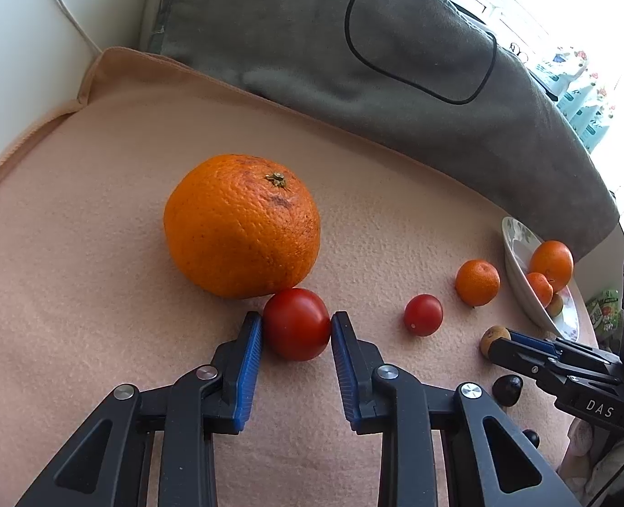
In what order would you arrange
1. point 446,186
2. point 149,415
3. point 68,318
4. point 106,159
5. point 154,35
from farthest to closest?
point 446,186 → point 154,35 → point 106,159 → point 68,318 → point 149,415

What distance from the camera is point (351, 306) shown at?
0.502 feet

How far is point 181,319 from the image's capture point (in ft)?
0.362

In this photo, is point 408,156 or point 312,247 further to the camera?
point 408,156

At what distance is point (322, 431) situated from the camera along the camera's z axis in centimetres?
10.3

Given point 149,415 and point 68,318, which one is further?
point 68,318

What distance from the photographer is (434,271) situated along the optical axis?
0.202 m

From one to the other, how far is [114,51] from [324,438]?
322mm

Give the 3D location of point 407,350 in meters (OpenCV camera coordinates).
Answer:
(0.056, 0.056, 0.148)

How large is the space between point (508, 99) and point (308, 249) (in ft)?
0.946

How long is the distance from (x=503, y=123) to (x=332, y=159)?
200 mm

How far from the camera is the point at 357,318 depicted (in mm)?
149

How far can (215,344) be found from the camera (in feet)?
0.362

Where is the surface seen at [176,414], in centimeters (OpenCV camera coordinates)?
(-3.5, 4.3, 5.8)

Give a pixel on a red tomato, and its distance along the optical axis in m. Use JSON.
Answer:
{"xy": [297, 324], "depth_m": 0.110}

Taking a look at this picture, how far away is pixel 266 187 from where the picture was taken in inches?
4.24

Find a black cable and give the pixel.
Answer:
(384,72)

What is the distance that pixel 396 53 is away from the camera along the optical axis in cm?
20.1

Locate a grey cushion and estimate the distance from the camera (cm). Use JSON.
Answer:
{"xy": [280, 28], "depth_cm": 19.9}

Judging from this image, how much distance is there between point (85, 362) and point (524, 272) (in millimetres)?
404
